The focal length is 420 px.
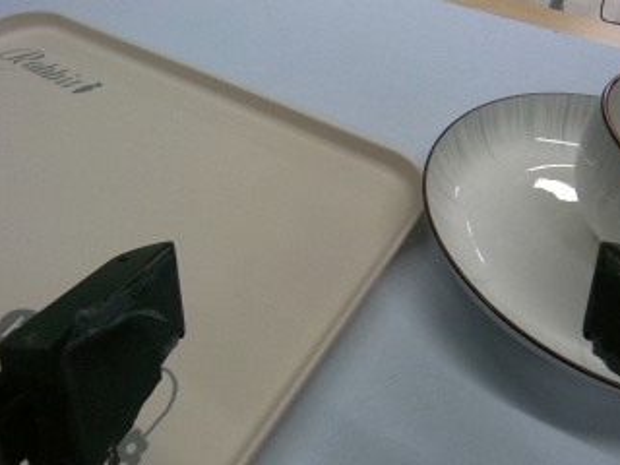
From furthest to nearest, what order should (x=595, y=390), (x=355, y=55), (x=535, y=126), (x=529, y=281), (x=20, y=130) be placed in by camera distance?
(x=355, y=55)
(x=20, y=130)
(x=535, y=126)
(x=529, y=281)
(x=595, y=390)

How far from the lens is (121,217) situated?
0.764ft

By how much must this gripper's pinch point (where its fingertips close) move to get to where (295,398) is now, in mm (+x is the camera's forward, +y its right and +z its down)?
(58, -24, 60)

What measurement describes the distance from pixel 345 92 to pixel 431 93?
2.43 inches

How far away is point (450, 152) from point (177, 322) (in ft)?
0.585

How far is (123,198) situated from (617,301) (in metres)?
0.234

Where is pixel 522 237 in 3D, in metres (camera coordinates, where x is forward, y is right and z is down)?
(0.207, 0.109, 0.002)

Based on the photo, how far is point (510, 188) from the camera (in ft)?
0.743

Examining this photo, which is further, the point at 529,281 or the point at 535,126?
the point at 535,126

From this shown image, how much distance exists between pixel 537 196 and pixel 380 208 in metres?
0.088

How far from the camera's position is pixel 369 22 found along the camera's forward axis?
366 millimetres

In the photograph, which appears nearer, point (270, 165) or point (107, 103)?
point (270, 165)

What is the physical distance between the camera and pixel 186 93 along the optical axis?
11.90 inches

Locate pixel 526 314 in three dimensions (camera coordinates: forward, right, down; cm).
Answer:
(17.7, 9.5, 3.6)

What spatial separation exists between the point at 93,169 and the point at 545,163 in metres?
0.265

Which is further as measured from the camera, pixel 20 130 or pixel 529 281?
pixel 20 130

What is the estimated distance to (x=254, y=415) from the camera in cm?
16.4

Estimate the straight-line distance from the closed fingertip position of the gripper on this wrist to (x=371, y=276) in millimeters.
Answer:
92

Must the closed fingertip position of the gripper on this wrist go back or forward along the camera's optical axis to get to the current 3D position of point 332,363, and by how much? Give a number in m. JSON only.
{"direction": "forward", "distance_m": 0.067}

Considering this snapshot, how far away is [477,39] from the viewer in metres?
0.344

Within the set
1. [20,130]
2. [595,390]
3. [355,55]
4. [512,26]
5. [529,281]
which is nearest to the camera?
[595,390]

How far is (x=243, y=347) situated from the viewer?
183mm

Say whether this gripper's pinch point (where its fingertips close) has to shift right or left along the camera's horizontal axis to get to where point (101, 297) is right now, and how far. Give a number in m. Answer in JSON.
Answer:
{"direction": "left", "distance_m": 0.052}

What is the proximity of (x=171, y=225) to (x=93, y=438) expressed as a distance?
6.72 inches

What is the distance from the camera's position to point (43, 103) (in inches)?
11.88

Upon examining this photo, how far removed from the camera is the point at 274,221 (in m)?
0.226

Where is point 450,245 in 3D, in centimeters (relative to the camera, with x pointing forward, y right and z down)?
(19.2, 6.6, 0.6)
